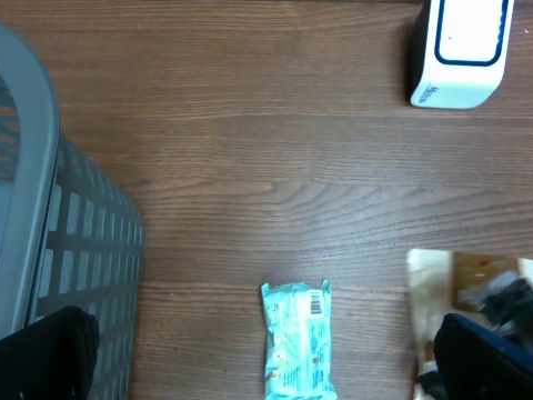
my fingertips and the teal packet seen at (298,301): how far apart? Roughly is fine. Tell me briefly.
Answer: About 12in straight-line.
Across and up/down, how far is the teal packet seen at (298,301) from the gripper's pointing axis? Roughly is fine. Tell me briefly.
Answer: It's 1in to the right and 8in down.
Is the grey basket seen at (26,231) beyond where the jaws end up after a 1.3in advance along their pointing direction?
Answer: Yes.
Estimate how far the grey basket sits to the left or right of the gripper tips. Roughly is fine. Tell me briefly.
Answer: 4in to the left.
